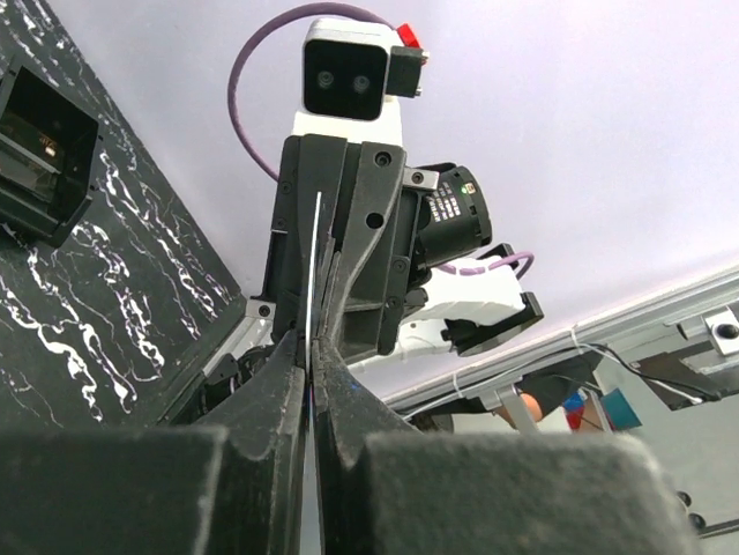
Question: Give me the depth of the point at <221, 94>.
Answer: 78 centimetres.

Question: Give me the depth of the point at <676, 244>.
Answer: 78 centimetres.

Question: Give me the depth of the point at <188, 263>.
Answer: 76 centimetres.

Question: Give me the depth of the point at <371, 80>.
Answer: 25 centimetres.

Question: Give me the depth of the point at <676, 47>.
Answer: 70 centimetres.

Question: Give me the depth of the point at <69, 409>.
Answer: 47 centimetres.

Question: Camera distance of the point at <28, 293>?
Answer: 48 centimetres.

